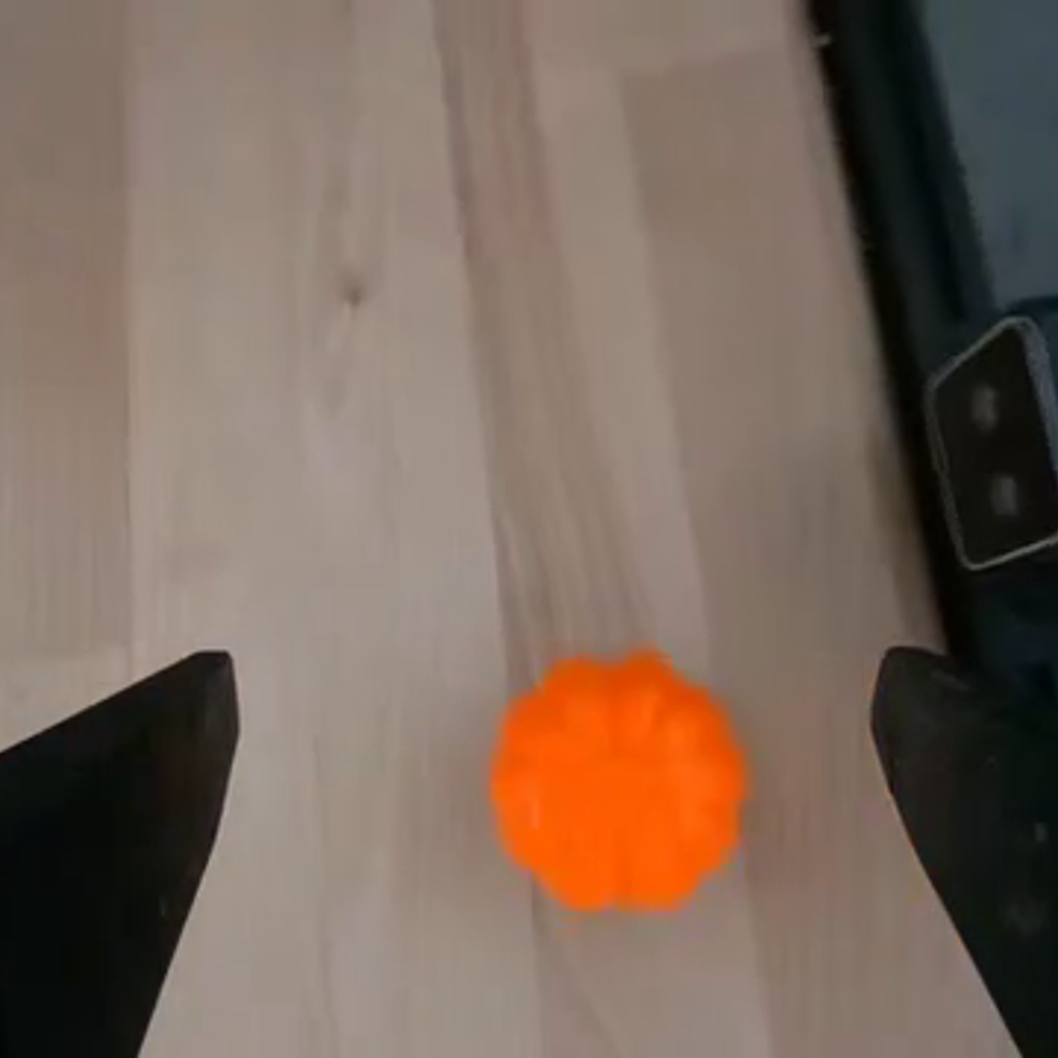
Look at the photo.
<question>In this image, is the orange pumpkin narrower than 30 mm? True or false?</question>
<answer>False</answer>
